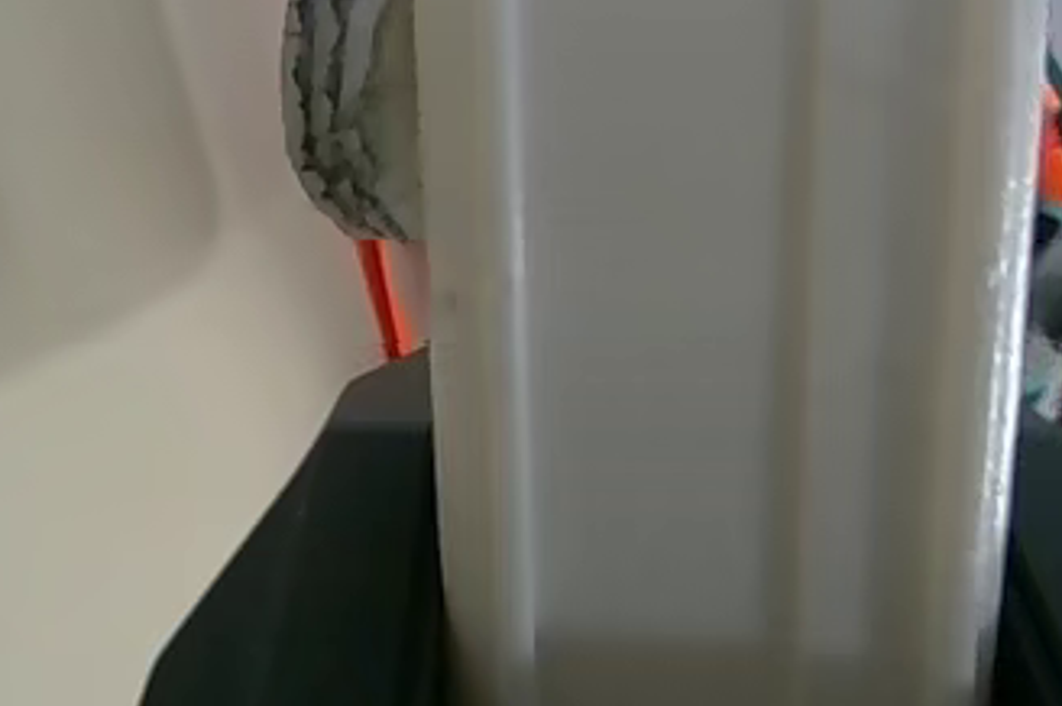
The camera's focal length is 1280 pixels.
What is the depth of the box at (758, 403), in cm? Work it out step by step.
Physical size ~ 2.8 cm
Edge pixels: (435, 403), (1015, 403)
Size in pixels = 1015 - 435 = 580 px
Distance = focal length * physical size / size in pixels = 1280 * 2.8 / 580 = 6.2 cm
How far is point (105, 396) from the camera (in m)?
0.213
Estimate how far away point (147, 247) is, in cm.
23.6
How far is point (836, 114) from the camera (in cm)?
6.1
